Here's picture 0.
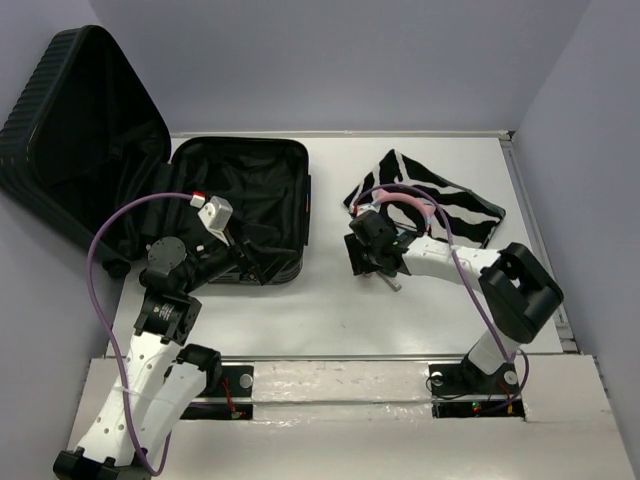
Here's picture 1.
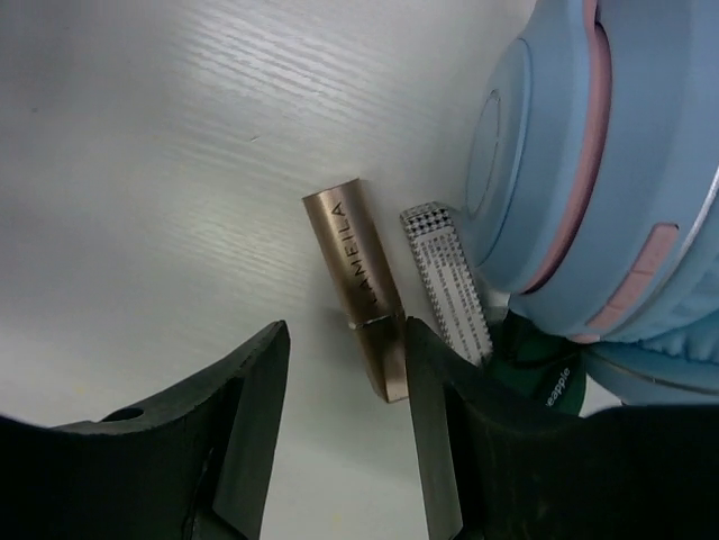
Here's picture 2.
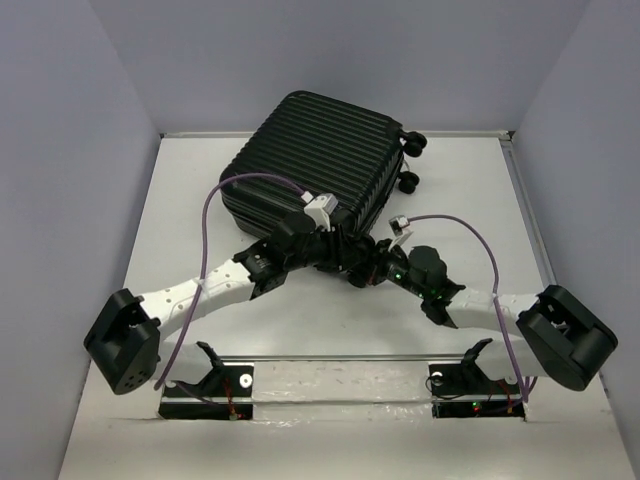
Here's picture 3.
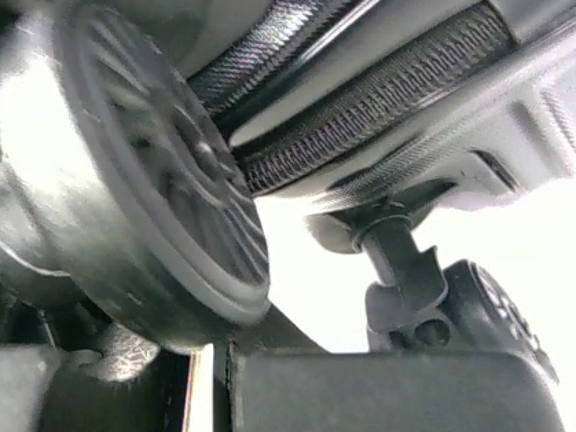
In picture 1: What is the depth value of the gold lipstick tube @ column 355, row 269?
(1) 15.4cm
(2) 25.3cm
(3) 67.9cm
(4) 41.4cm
1
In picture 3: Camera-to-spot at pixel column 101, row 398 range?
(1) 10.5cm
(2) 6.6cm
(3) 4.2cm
3
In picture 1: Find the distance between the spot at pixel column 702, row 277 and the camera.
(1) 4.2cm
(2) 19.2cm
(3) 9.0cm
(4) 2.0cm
3
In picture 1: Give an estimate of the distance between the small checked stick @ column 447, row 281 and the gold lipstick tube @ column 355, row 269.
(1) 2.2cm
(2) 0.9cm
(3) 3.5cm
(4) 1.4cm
3
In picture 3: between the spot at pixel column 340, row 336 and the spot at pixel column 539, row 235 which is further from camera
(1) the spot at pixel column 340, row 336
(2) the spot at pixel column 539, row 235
1
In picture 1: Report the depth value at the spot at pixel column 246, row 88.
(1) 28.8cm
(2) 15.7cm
2
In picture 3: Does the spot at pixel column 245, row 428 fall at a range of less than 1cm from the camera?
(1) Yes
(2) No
2
